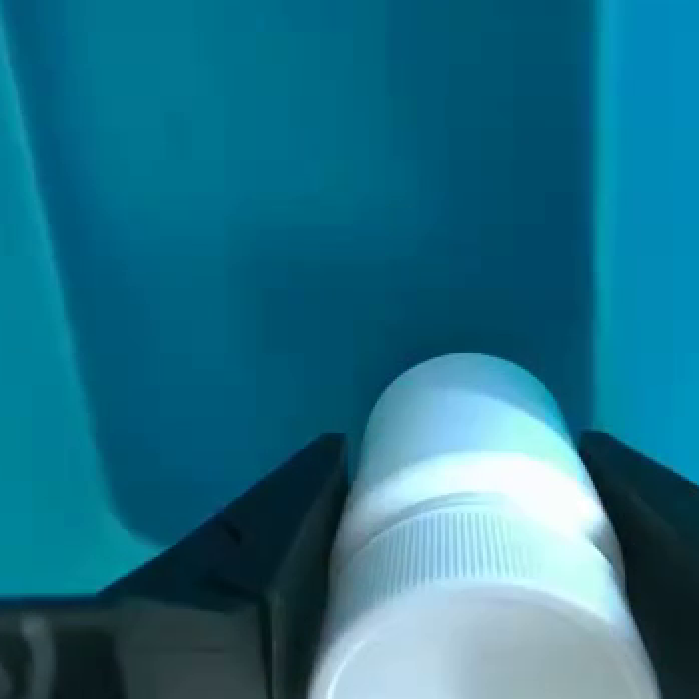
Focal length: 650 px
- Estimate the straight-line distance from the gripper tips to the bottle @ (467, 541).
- 4.3 centimeters.
